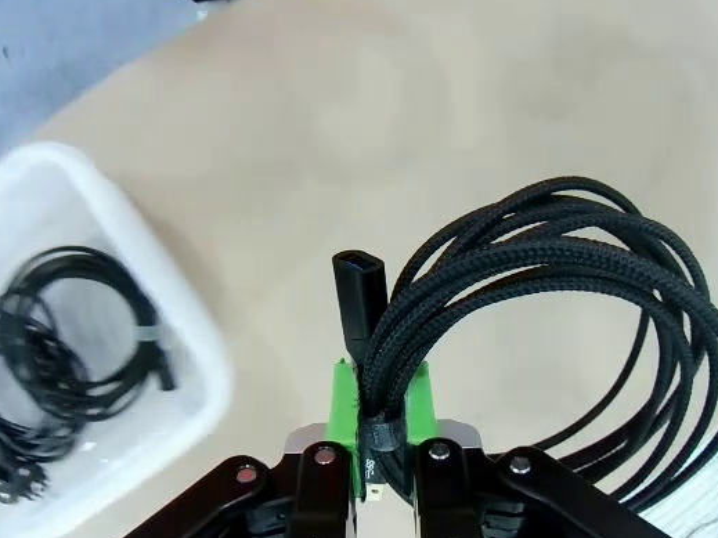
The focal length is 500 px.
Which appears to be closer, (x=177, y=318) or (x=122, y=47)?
(x=177, y=318)

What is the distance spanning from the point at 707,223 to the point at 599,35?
0.216 meters

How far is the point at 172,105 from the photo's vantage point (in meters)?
0.362

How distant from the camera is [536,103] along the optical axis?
0.386m

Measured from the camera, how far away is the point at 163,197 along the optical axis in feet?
1.221

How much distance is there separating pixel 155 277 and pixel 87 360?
174 mm

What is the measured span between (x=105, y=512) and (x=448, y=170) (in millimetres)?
450

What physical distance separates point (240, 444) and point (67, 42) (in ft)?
4.247

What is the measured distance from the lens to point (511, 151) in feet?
1.280

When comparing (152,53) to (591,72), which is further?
(591,72)

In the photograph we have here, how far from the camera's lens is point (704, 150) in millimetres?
406

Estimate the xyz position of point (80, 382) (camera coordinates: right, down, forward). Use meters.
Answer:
(-0.215, 0.087, 0.340)

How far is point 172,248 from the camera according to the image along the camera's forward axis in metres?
0.379

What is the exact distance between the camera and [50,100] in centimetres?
116.0

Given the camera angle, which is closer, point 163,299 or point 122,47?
point 163,299

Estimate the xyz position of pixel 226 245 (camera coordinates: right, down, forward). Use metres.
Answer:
(-0.104, -0.018, 0.382)

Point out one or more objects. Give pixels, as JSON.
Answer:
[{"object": "coiled black cable", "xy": [592, 327]}]

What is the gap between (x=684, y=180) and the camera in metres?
0.408
